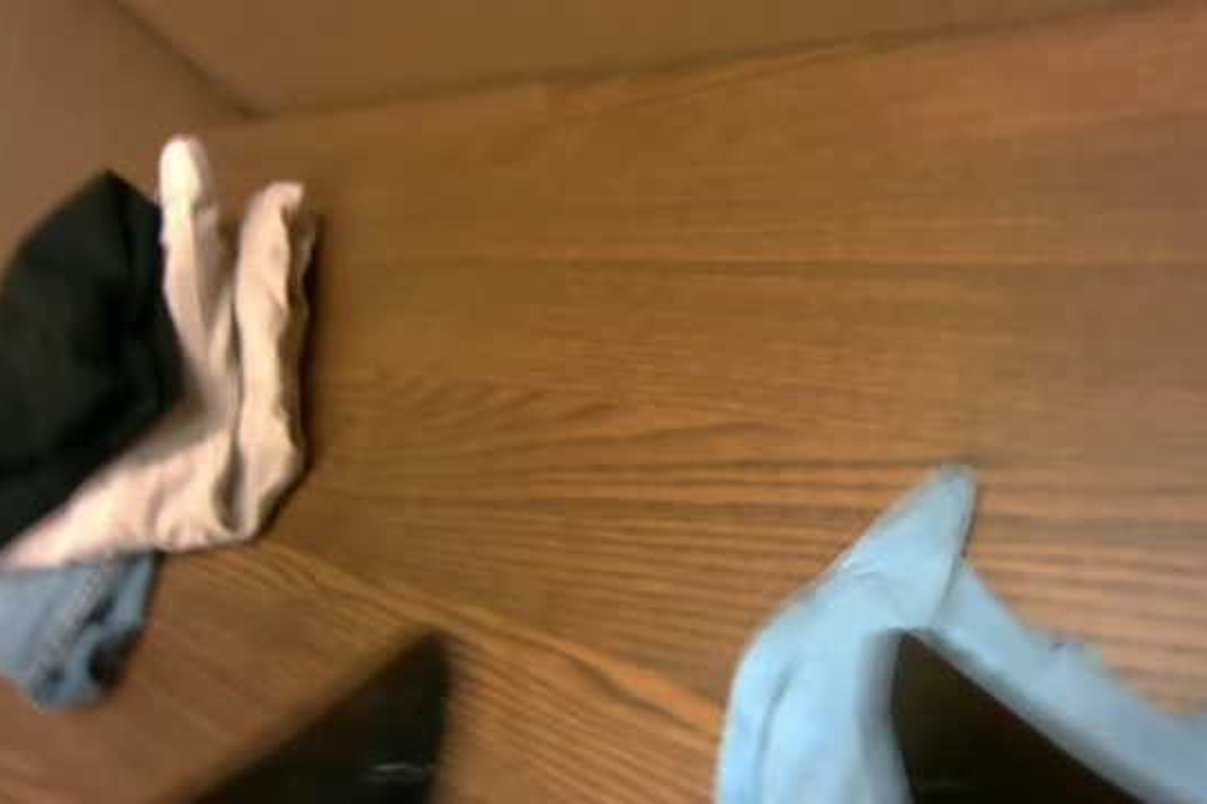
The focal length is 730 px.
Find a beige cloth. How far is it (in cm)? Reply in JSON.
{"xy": [188, 492], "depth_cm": 43.7}
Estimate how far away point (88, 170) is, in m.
0.71
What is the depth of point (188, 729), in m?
0.39
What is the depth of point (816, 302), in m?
0.36
